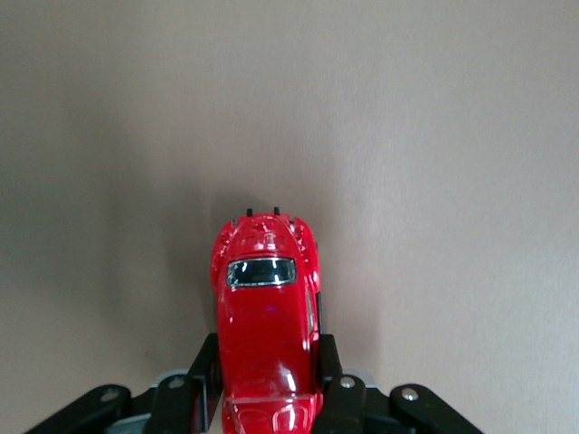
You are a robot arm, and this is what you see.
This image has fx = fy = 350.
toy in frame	YES
